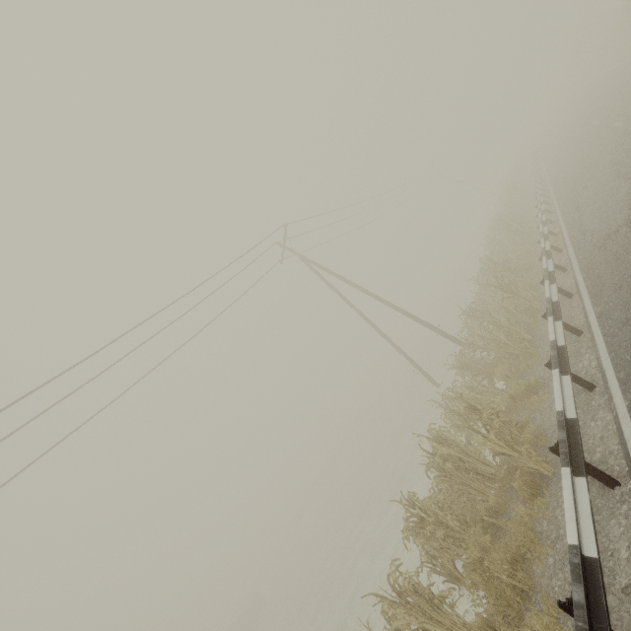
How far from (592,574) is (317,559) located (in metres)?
27.5

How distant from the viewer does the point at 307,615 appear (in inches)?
735

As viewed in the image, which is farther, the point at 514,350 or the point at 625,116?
the point at 625,116

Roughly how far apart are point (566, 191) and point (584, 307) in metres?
11.2

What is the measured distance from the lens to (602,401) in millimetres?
5422

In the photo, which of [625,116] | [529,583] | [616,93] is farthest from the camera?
[616,93]

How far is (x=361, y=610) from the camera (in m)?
12.2

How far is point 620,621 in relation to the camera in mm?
3404

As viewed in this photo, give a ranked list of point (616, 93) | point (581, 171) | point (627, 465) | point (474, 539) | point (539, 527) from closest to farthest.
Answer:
point (627, 465) → point (539, 527) → point (474, 539) → point (581, 171) → point (616, 93)

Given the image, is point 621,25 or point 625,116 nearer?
point 625,116

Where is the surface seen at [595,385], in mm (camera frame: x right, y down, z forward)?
(5198, 1293, 5867)

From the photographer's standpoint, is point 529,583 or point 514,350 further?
point 514,350

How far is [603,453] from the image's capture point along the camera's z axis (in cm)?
484

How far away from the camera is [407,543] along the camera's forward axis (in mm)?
11750

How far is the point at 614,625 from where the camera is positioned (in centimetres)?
344

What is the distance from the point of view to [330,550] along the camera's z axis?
22516 mm

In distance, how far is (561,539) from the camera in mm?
4676

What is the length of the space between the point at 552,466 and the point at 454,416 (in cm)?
391

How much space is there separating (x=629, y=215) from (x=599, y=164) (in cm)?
684
